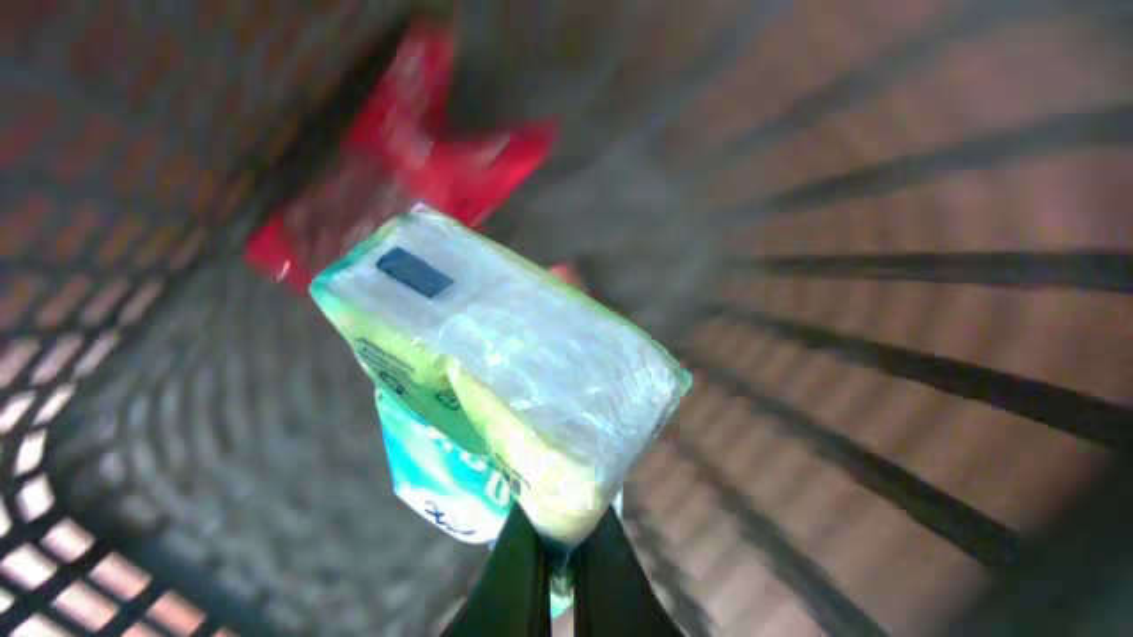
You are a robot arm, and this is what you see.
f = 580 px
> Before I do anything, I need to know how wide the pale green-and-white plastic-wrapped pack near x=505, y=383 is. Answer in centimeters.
3.2
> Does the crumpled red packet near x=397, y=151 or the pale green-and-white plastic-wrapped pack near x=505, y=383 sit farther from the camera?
crumpled red packet
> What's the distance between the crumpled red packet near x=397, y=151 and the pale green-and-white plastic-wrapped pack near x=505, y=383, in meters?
0.213
